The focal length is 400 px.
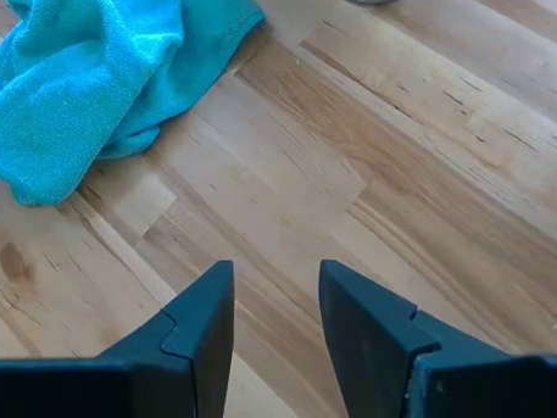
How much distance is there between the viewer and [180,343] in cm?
6.1

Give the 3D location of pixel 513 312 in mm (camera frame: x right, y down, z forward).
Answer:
(125, 55, 221)

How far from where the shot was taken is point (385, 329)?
0.227ft

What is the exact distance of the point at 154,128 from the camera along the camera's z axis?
0.260 m

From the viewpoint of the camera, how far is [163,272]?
24.5 cm

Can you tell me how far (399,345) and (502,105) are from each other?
0.764 feet

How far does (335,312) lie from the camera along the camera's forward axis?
0.093 metres

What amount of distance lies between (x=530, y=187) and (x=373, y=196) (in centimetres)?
8.6

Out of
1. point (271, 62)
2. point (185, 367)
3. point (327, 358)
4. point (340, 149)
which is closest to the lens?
point (185, 367)

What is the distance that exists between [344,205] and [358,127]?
5.2 centimetres

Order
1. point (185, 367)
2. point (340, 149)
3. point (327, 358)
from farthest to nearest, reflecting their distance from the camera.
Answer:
1. point (340, 149)
2. point (327, 358)
3. point (185, 367)

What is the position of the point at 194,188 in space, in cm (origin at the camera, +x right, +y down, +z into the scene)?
(-5.6, -1.4, 25.7)

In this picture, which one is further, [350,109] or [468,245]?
[350,109]

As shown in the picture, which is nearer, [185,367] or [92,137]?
[185,367]

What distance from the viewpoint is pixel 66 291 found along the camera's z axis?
9.79 inches

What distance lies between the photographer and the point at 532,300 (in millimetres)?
222

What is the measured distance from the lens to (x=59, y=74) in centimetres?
23.5

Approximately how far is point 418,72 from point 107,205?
0.727 ft

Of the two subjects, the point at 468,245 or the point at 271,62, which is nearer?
the point at 468,245

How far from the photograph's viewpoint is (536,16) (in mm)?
260

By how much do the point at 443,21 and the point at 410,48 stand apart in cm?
2.8

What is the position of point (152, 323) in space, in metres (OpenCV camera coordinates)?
(-0.022, 0.020, 0.068)
